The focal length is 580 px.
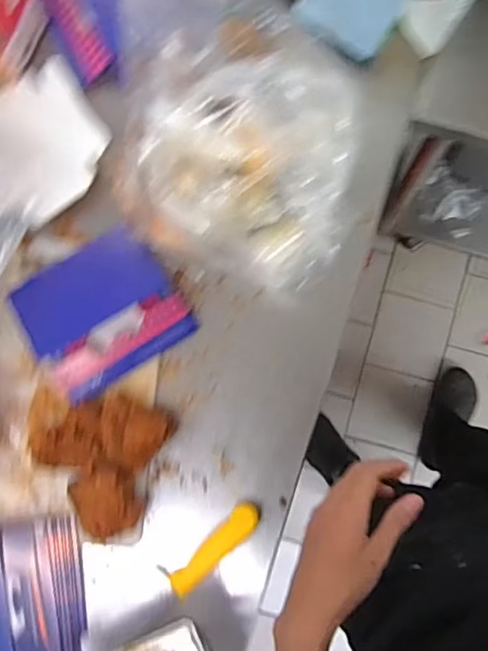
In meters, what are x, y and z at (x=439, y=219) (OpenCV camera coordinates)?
(0.476, -0.257, 1.371)

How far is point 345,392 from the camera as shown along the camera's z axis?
1.544m

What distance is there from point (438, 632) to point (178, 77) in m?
0.546

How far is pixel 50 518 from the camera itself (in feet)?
2.344

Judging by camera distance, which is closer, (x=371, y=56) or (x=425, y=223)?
(x=371, y=56)

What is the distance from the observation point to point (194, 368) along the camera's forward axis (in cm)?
73.3

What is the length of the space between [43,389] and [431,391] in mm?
1095

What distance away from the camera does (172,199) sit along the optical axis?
62.0 centimetres

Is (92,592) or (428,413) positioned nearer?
(92,592)

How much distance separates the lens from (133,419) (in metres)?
0.692

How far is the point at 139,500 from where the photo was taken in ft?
2.349

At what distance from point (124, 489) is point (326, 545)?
1.050 ft

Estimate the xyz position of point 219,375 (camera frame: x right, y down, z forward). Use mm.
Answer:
(-29, 64, 728)

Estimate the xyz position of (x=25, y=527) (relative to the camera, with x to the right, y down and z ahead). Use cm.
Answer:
(-26.0, 24.3, 71.4)

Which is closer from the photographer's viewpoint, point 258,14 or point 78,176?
point 258,14

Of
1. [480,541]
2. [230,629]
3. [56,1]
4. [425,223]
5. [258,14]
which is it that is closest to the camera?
[480,541]

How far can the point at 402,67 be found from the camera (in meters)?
0.732

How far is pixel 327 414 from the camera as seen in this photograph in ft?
5.014

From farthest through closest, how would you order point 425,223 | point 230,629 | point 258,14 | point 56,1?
point 425,223
point 56,1
point 230,629
point 258,14

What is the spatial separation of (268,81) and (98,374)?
1.259 feet

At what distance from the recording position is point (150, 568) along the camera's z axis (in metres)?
0.722

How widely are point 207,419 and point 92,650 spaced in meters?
0.315

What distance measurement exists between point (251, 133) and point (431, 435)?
1139 millimetres
